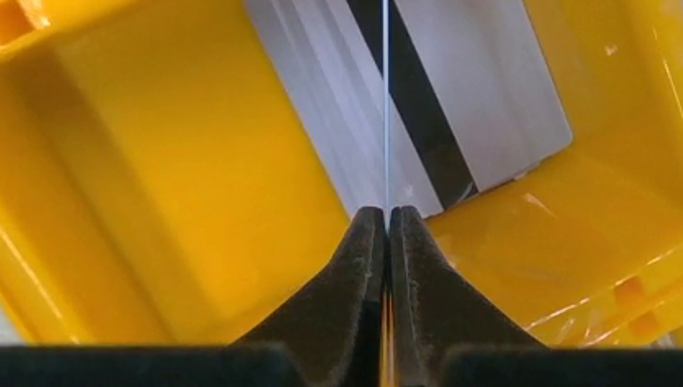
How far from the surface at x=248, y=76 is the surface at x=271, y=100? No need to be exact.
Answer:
1 centimetre
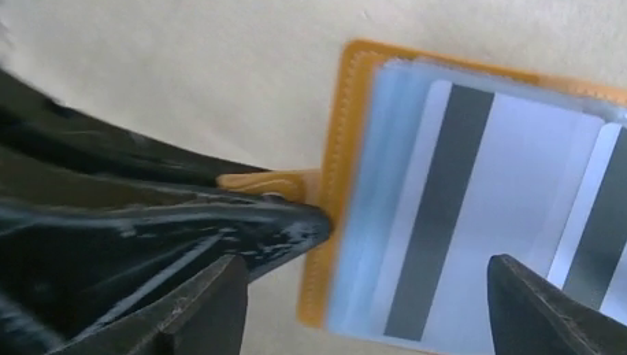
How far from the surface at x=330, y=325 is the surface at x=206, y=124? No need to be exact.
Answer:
13 centimetres
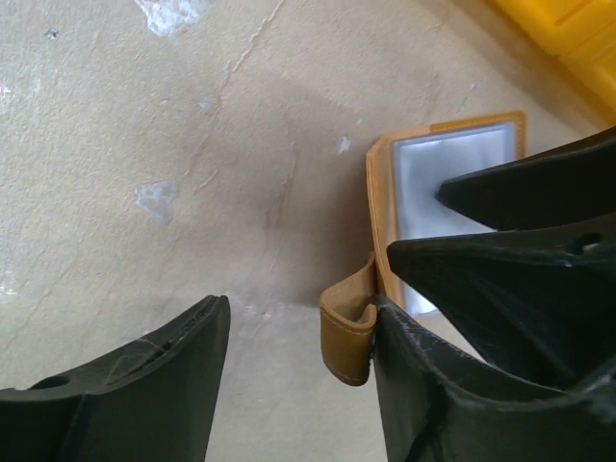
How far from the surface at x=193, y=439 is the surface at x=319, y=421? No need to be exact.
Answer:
13 centimetres
